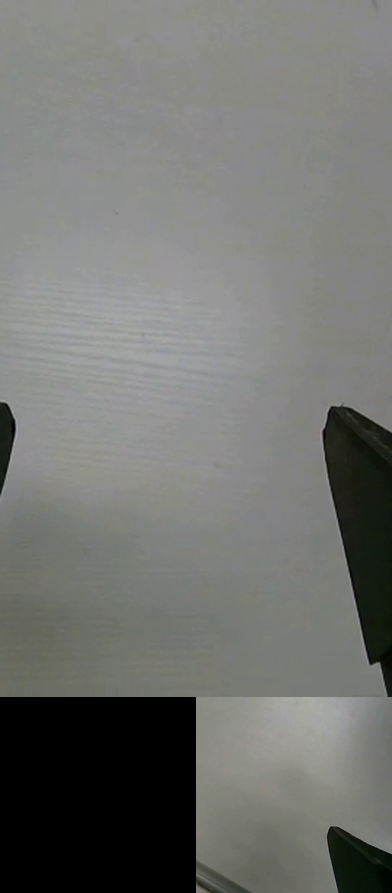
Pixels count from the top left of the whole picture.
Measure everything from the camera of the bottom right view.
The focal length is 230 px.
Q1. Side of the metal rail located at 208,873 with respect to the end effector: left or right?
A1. Left.

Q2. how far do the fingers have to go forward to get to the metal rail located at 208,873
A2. 2.4 inches.

